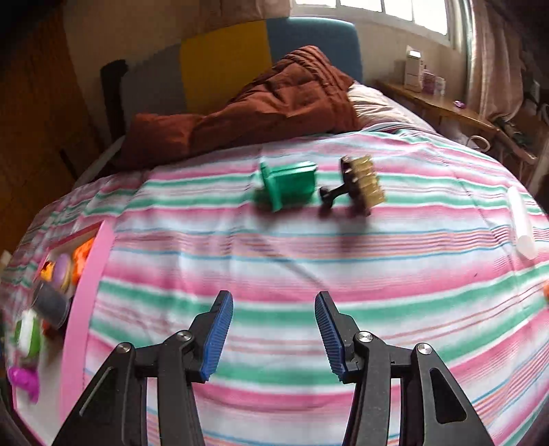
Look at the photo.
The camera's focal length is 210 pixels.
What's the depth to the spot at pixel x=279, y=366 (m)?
0.125
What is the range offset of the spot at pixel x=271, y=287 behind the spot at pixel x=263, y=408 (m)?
0.062
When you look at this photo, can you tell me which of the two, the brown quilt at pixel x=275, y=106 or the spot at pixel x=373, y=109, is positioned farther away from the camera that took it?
spot at pixel x=373, y=109
